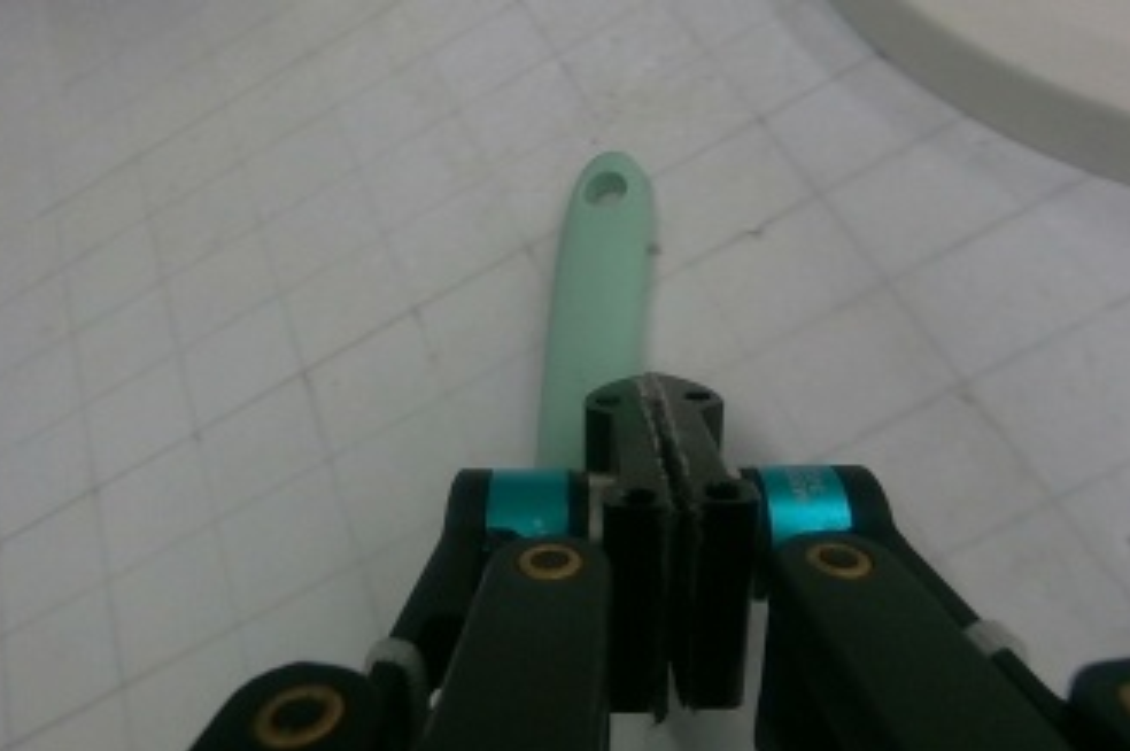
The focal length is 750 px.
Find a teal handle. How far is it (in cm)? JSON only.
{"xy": [608, 239], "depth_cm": 12.5}
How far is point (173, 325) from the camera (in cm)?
15.3
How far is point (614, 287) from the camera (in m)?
0.12
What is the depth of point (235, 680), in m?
0.12
